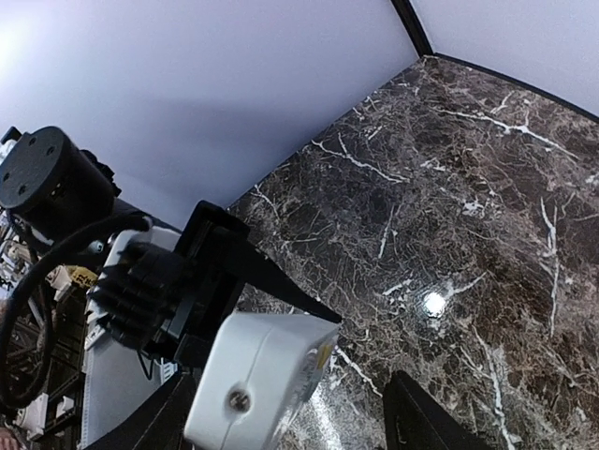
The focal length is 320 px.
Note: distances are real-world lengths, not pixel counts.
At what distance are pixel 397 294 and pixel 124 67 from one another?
63.2cm

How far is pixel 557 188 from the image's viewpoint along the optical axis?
0.301 m

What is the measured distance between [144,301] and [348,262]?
14.56 inches

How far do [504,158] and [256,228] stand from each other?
45.2 cm

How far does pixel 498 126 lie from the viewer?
40.8 cm

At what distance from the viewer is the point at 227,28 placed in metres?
0.548

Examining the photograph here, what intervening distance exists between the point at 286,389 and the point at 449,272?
1.112ft

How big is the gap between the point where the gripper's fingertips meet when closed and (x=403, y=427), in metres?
0.037

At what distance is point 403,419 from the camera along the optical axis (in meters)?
0.078

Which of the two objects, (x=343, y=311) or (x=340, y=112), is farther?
(x=340, y=112)

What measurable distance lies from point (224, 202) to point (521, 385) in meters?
0.704

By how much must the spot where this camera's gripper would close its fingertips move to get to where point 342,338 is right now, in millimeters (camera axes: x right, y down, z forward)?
(64, 89, 287)

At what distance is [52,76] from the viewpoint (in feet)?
1.589

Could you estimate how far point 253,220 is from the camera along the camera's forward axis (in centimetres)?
64.4

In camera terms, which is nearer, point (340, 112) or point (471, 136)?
point (471, 136)

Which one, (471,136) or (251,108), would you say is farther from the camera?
(251,108)

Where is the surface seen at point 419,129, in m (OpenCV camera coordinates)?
(0.223, -0.165, 0.508)

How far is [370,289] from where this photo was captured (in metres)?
0.398

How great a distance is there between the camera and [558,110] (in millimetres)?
348

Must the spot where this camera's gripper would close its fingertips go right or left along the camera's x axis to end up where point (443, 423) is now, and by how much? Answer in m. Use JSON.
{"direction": "right", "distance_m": 0.036}

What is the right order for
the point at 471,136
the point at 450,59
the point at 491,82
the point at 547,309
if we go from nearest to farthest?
1. the point at 547,309
2. the point at 471,136
3. the point at 491,82
4. the point at 450,59

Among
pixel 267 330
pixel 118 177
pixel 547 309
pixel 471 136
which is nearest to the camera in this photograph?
pixel 267 330

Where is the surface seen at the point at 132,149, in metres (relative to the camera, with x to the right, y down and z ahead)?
(-0.348, -0.167, 0.634)

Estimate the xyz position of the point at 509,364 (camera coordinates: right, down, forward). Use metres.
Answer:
(0.215, 0.136, 0.245)

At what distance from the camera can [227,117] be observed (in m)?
0.656

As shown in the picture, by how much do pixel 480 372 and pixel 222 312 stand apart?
0.258 meters

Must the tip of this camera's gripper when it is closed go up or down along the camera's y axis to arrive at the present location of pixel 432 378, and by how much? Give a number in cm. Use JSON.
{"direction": "down", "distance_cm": 10.7}
